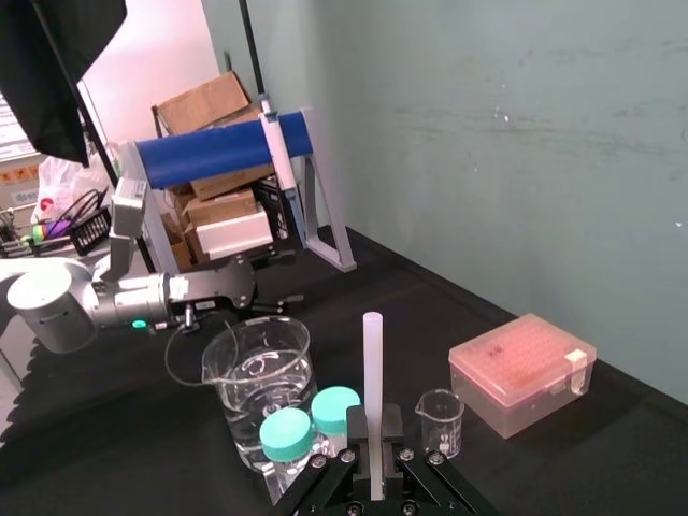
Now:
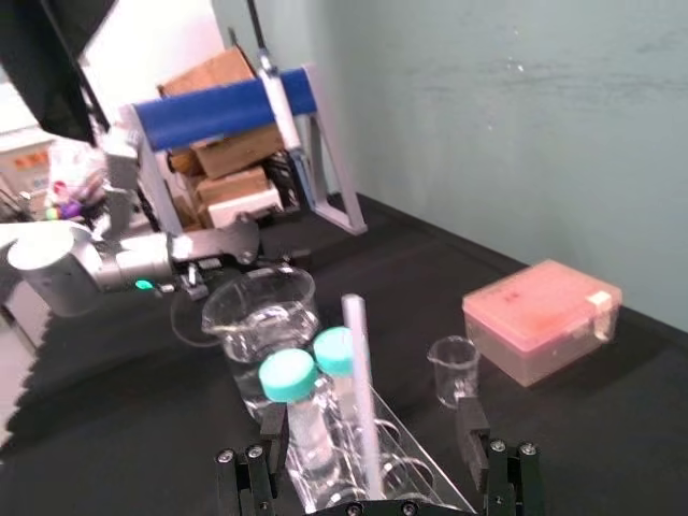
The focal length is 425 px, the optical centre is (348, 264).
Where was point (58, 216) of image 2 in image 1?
[44, 234]
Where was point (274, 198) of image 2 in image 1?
[263, 221]
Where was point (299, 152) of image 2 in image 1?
[293, 191]
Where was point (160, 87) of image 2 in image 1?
[154, 108]
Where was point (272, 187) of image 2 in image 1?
[261, 210]
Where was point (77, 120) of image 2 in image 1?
[71, 140]
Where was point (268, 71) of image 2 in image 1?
[267, 115]
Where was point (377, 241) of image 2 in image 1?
[367, 280]
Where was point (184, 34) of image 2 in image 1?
[180, 56]
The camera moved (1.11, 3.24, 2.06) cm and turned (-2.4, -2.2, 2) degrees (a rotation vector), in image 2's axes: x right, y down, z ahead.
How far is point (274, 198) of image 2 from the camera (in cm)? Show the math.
Match in image 1: (263, 221)
Lens distortion: small
With the camera's turn undone = (263, 221) rotated by (2.4, 2.2, -2) degrees = (278, 206)
Parallax in y = 206 - 198 = 8 px, too small to triangulate
Depth by eye ≈ 185.1 cm
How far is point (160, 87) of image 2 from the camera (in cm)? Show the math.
Match in image 1: (154, 108)
Lens distortion: small
With the camera's turn undone = (154, 108) rotated by (2.4, 2.2, -2) degrees = (165, 97)
Parallax in y = 97 - 87 = 10 px
Pixels from centre = 97 - 264 = -167 px
Depth = (focal length × move down - pixels from centre × move ahead) / parallax = (425 × 3.24 - (-167) × 2.06) / 10 = (1377 - (-344.02)) / 10 = 1721.02 / 10 = 172.1 cm
